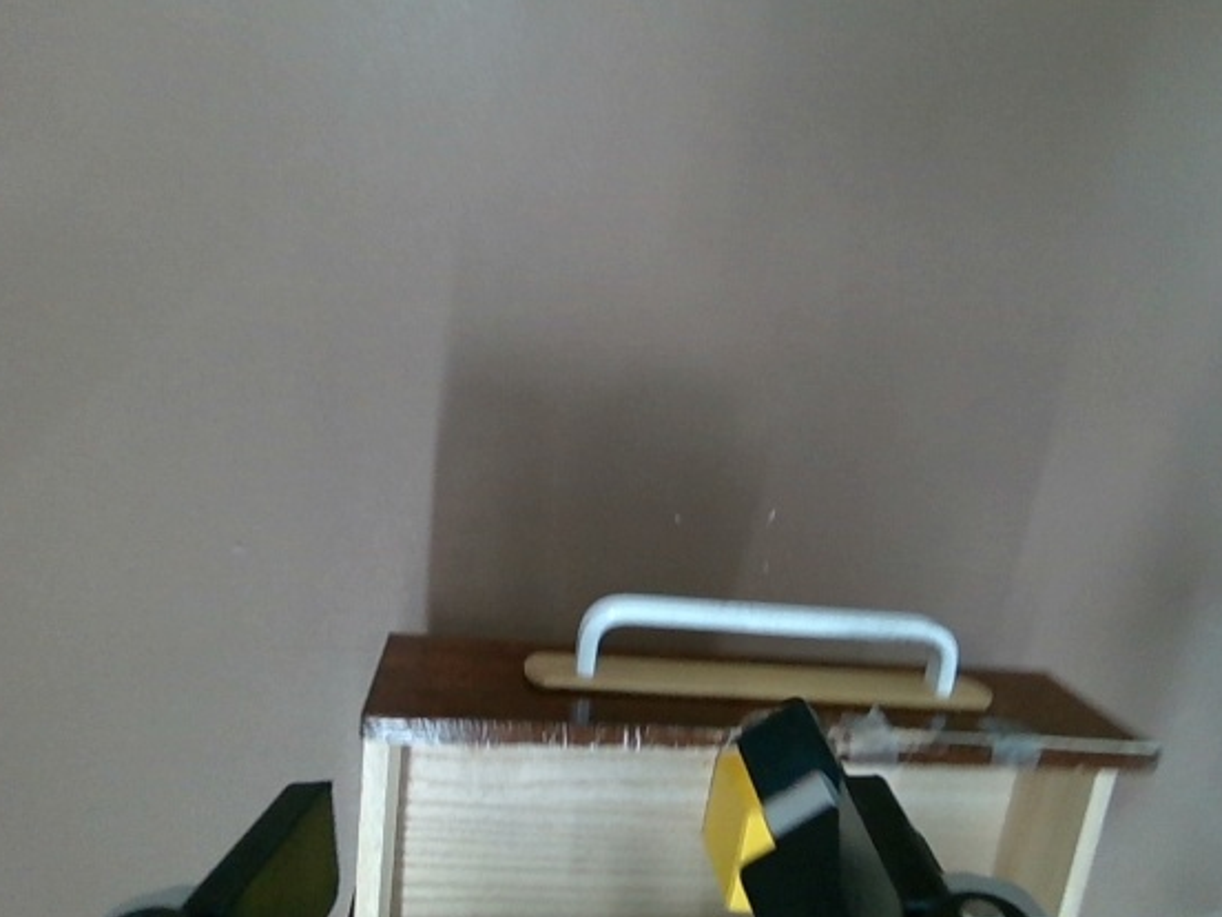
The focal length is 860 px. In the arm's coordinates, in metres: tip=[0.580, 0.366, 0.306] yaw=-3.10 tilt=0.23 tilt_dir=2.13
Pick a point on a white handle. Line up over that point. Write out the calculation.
White handle: pixel (764, 612)
Spot straight below the gripper: (552, 416)
Offset right in the image ≈ 0.082 m
Offset up in the image ≈ -0.055 m
Image right, in the arm's axes = (cos(yaw), sin(yaw)) = (cos(-3.10), sin(-3.10)) = (-0.999, -0.042)
Image up, in the arm's axes = (-sin(yaw), cos(yaw)) = (0.042, -0.999)
Move = offset right × image right + offset up × image up = 0.082 × (-0.999, -0.042) + (-0.055) × (0.042, -0.999) = (-0.084, 0.052) m
New position = tip + move = (0.580, 0.366) + (-0.084, 0.052) = (0.496, 0.418) m
Length of the move = √((-0.084)² + 0.052²) = 0.099 m
Lined up before the move (within 0.02 m)? 0.099 ≥ 0.02, so no
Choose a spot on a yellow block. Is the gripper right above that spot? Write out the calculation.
Yellow block: pixel (731, 833)
Spot straight below the gripper: (552, 416)
Offset right in the image ≈ 0.056 m
Offset up in the image ≈ -0.114 m
Image right, in the arm's axes = (cos(yaw), sin(yaw)) = (cos(-3.10), sin(-3.10)) = (-0.999, -0.042)
Image up, in the arm's axes = (-sin(yaw), cos(yaw)) = (0.042, -0.999)
Move = offset right × image right + offset up × image up = 0.056 × (-0.999, -0.042) + (-0.114) × (0.042, -0.999) = (-0.061, 0.112) m
New position = tip + move = (0.580, 0.366) + (-0.061, 0.112) = (0.519, 0.478) m
Length of the move = √((-0.061)² + 0.112²) = 0.128 m
Lined up (within 0.02 m)? 0.128 ≥ 0.02, so no
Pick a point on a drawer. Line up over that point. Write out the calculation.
Drawer: pixel (576, 856)
Spot straight below the gripper: (552, 416)
Offset right in the image ≈ 0.000 m
Offset up in the image ≈ -0.184 m
Image right, in the arm's axes = (cos(yaw), sin(yaw)) = (cos(-3.10), sin(-3.10)) = (-0.999, -0.042)
Image up, in the arm's axes = (-sin(yaw), cos(yaw)) = (0.042, -0.999)
Move = offset right × image right + offset up × image up = 0.000 × (-0.999, -0.042) + (-0.184) × (0.042, -0.999) = (-0.008, 0.184) m
New position = tip + move = (0.580, 0.366) + (-0.008, 0.184) = (0.572, 0.550) m
Length of the move = √((-0.008)² + 0.184²) = 0.184 m
Lined up before the move (within 0.02 m)? 0.184 ≥ 0.02, so no
